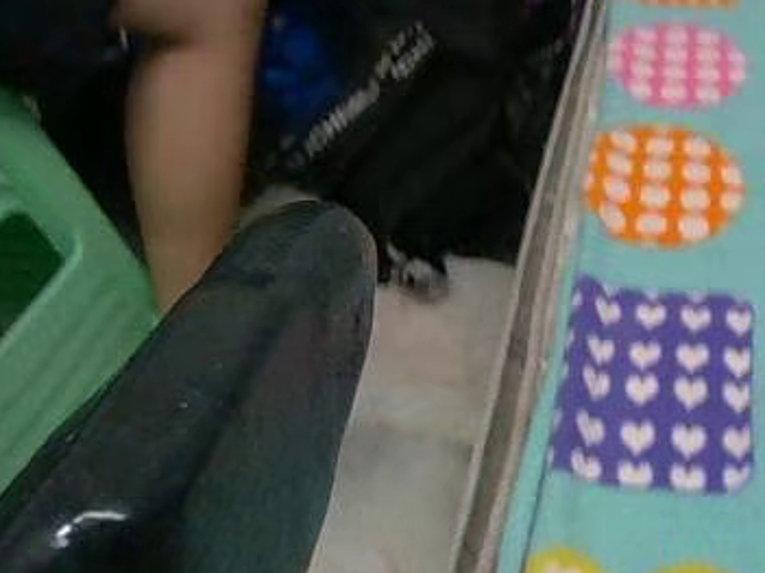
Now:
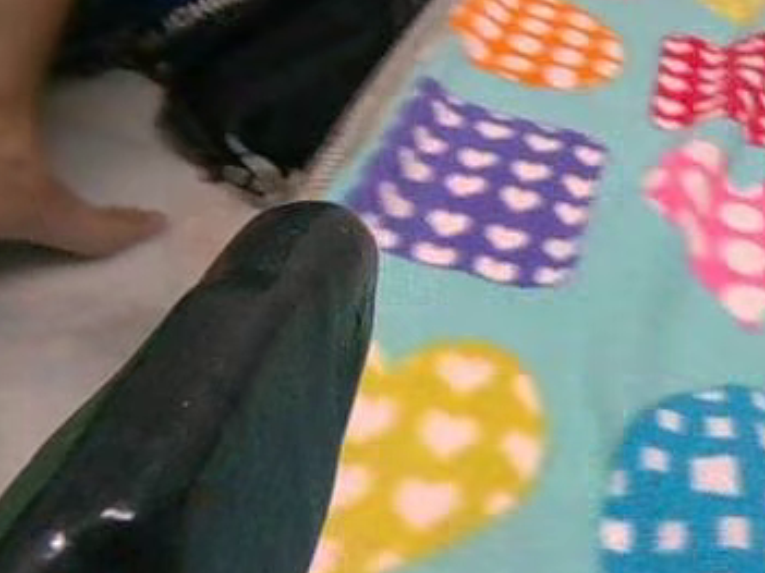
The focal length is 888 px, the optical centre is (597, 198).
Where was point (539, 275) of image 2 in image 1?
[725, 475]
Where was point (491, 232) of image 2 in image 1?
[676, 435]
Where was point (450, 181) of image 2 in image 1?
[628, 387]
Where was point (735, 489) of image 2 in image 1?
out of view
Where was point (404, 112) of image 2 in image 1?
[574, 323]
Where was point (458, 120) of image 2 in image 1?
[619, 313]
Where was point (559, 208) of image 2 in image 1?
[725, 391]
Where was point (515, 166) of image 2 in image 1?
[679, 354]
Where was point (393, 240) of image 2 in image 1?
[597, 468]
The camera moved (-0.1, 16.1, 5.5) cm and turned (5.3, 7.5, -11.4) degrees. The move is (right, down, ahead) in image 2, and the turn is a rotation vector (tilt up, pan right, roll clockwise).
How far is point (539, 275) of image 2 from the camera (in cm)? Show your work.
In image 1: (725, 475)
Lens distortion: small
With the camera's turn undone = (725, 475) rotated by (-5.3, -7.5, 11.4) degrees = (544, 575)
Parallax in y = 575 − 275 = 300 px
Pixels from centre = 575 − 198 = 377 px
Depth = (focal length × move down − pixels from centre × move ahead) ÷ parallax = (888 × 16.1 − 377 × 5.5) ÷ 300 = (14296.8 − 2073.5) ÷ 300 = 12223.3 ÷ 300 = 40.7 cm
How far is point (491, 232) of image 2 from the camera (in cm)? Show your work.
In image 1: (676, 435)
Lens distortion: small
With the camera's turn undone = (676, 435) rotated by (-5.3, -7.5, 11.4) degrees = (503, 525)
Parallax in y = 525 − 232 = 293 px
Pixels from centre = 525 − 198 = 327 px
Depth = (focal length × move down − pixels from centre × move ahead) ÷ parallax = (888 × 16.1 − 327 × 5.5) ÷ 293 = (14296.8 − 1798.5) ÷ 293 = 12498.3 ÷ 293 = 42.7 cm
